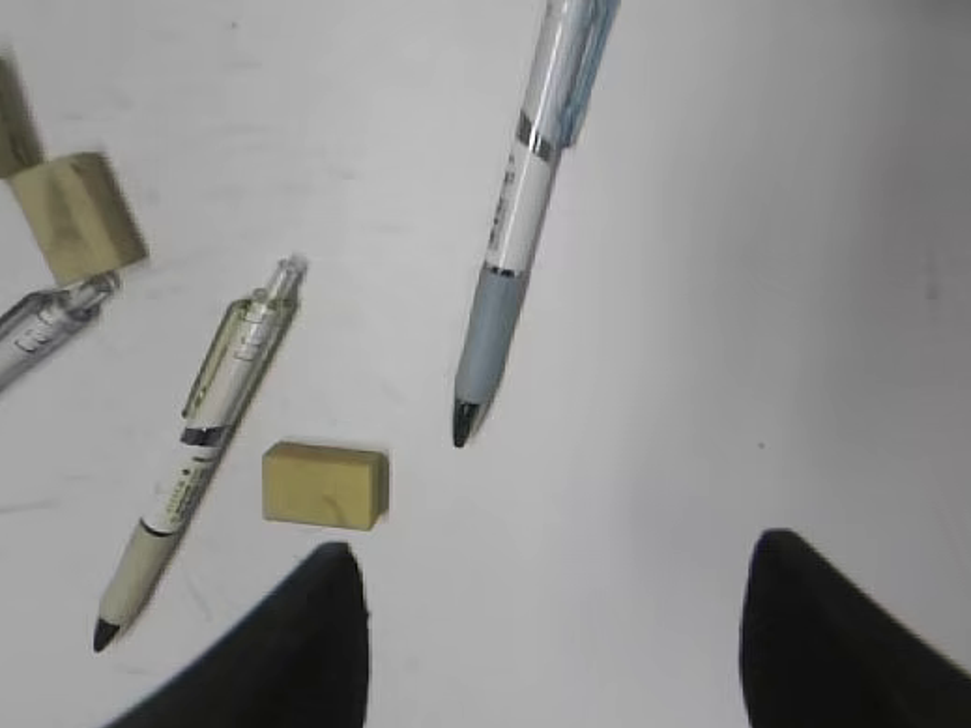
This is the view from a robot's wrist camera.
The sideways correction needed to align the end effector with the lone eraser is 0.064 metres left.
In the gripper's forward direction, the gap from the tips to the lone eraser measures 0.135 metres.
